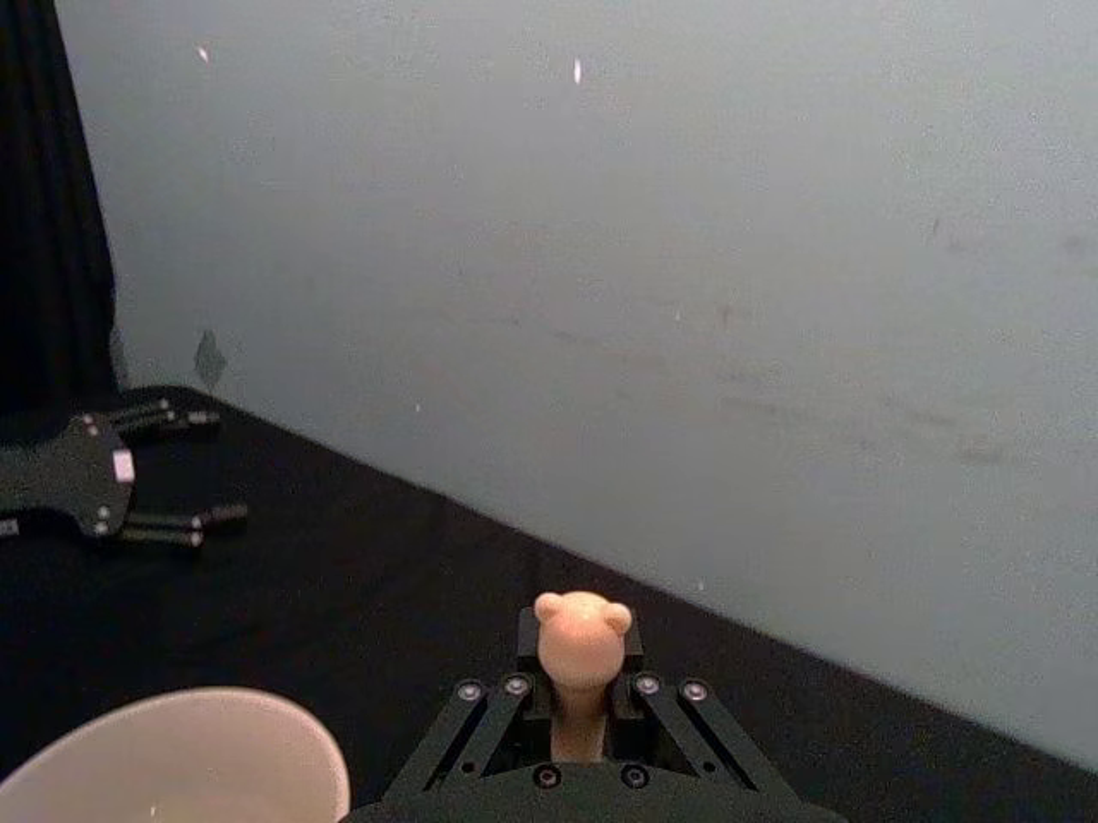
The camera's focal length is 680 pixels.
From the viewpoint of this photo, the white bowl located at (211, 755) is 29.7 centimeters away.
